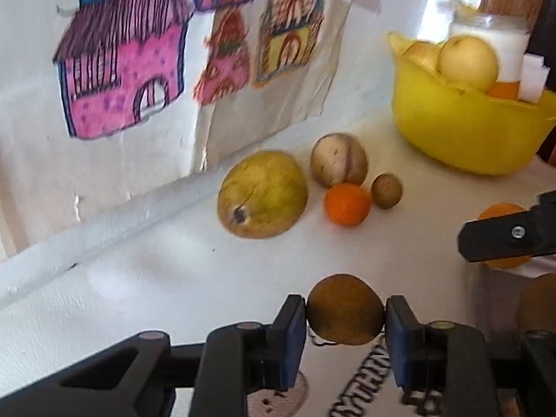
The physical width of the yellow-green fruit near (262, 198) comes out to 2.2 inches.
